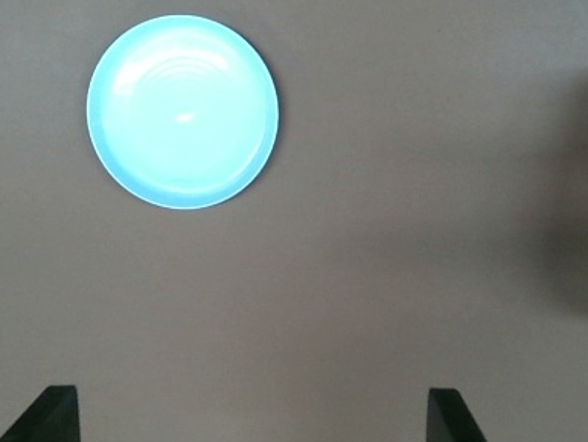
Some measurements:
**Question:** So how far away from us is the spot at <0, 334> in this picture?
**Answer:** around 636 mm

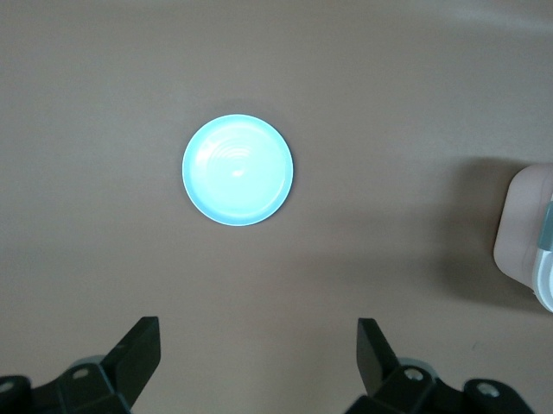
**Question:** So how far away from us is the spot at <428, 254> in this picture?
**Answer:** around 588 mm

